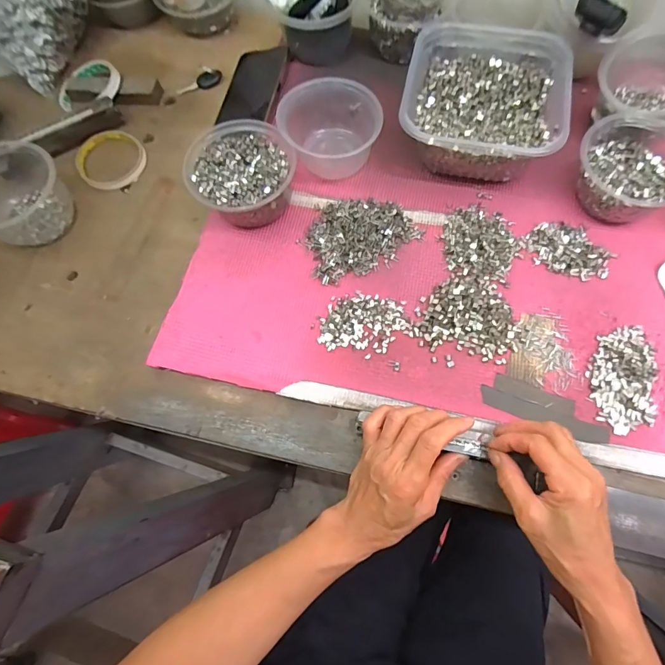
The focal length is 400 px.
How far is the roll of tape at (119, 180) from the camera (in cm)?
50.6
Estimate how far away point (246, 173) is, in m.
0.416
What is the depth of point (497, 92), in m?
0.426
